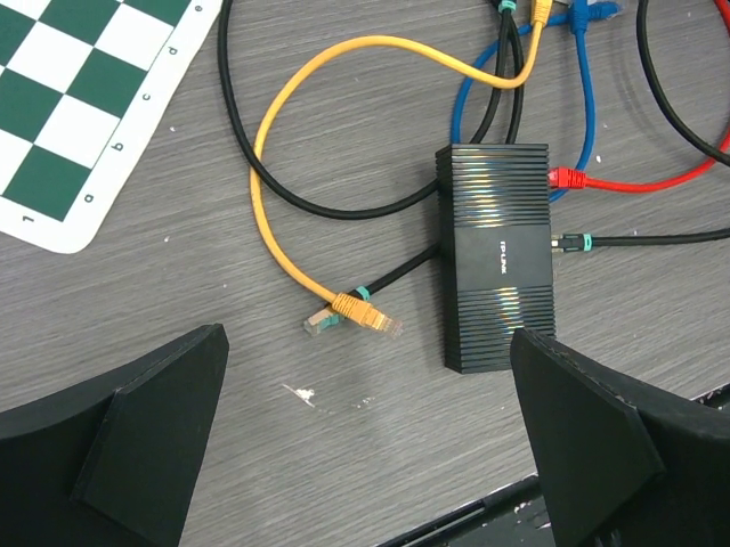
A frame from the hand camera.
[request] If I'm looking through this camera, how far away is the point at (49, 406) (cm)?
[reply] 8.5
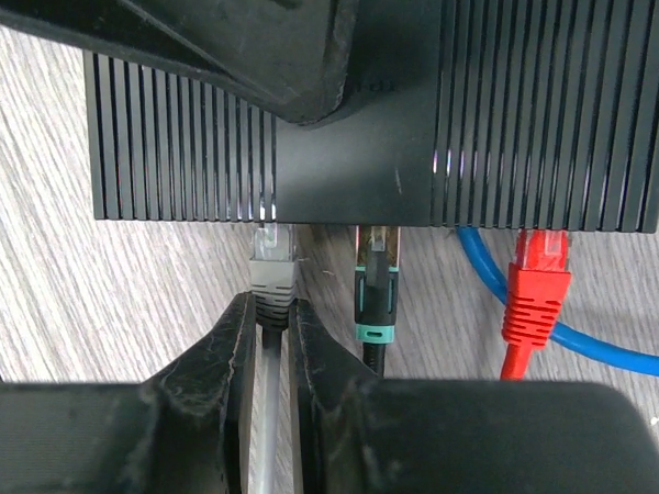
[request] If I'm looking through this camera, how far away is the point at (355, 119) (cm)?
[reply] 11.4
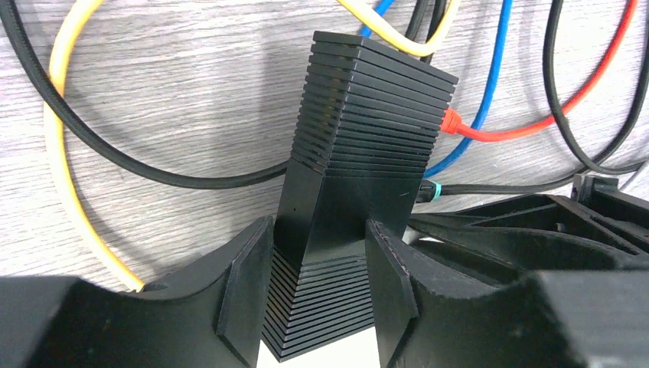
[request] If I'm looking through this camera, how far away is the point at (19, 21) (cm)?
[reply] 13.0
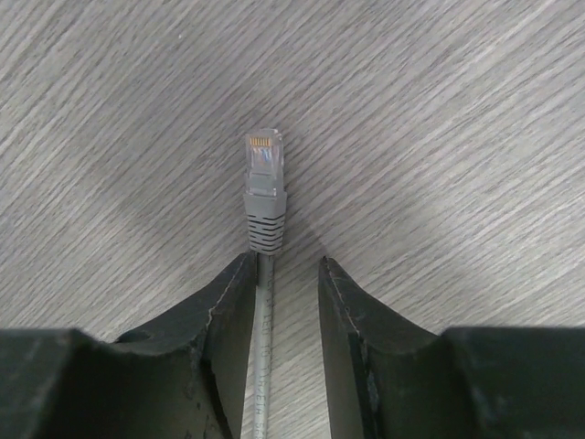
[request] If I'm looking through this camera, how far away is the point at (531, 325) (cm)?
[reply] 14.8
